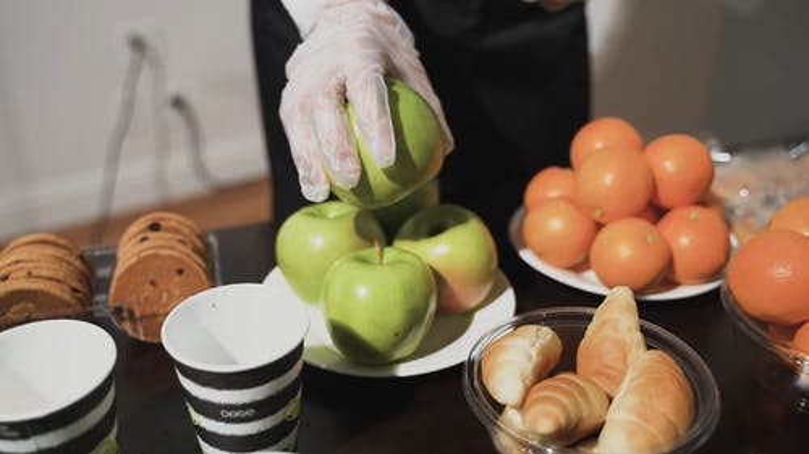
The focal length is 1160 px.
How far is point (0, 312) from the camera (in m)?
0.814
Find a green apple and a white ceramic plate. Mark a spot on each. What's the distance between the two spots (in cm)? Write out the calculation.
Green apple: at (408, 152), depth ≈ 82.4 cm
White ceramic plate: at (432, 348), depth ≈ 84.9 cm
Difference across the image ≈ 14.3 cm
Depth difference = 84.9 − 82.4 = 2.5 cm
Straight-line distance = √(difference across the image² + depth difference²) = √(14.3² + 2.5²) = 14.5 cm
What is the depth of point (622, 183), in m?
0.894
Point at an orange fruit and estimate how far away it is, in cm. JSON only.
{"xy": [630, 254], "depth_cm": 87.9}
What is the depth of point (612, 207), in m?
0.900
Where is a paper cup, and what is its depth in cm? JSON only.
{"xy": [240, 365], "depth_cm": 68.0}
